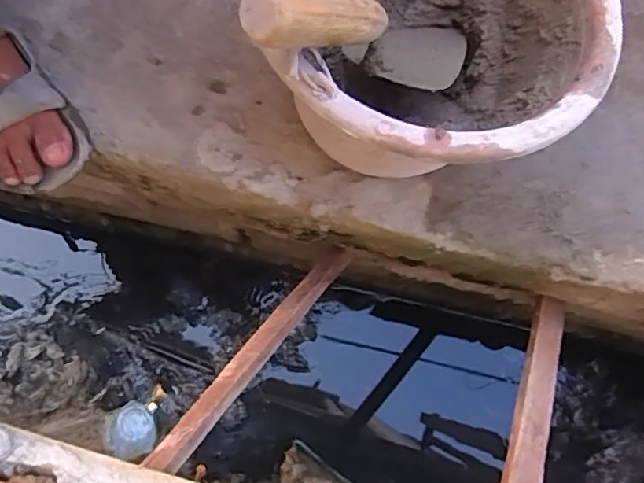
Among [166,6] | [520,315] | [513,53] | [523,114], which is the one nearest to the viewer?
[523,114]

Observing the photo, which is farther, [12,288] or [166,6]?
[12,288]

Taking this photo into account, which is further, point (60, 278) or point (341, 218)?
point (60, 278)

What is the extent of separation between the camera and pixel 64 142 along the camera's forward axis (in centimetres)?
45.6

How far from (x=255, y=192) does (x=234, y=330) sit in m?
0.37

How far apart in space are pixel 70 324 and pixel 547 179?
2.149ft

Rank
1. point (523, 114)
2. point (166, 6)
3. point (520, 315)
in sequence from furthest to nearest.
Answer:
point (520, 315)
point (166, 6)
point (523, 114)

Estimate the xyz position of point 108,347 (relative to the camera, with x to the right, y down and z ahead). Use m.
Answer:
(-0.308, 0.149, 0.790)

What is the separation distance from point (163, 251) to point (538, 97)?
58.3cm

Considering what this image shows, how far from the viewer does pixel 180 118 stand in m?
0.49

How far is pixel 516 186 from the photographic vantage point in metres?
0.52

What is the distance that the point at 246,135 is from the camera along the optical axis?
1.592ft

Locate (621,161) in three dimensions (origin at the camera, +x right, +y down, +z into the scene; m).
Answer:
(0.273, -0.076, 0.524)

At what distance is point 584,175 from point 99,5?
481 millimetres

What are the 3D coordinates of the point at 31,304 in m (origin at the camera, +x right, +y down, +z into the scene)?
(-0.423, 0.088, 0.785)

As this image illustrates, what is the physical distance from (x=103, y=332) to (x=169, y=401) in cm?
13.9

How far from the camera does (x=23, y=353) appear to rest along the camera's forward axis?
770 mm

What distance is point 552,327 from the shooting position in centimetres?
59.7

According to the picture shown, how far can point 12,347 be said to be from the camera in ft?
2.53

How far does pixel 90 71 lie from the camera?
489 millimetres

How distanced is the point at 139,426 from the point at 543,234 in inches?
20.45

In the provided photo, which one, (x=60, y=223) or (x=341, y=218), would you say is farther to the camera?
(x=60, y=223)

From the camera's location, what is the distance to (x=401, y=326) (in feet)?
3.63
